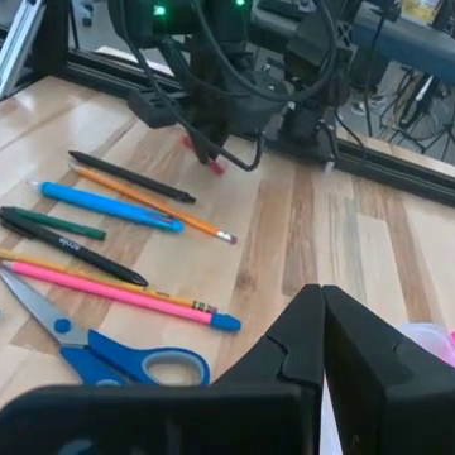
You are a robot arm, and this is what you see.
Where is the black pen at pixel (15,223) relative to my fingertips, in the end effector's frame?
230 mm to the left, 58 mm down and 221 mm forward

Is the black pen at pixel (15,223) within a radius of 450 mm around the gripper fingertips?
yes

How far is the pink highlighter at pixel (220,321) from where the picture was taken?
325 mm

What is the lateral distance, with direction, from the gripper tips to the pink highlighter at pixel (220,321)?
59 mm to the left

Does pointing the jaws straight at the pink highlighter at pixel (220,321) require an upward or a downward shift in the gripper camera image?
down

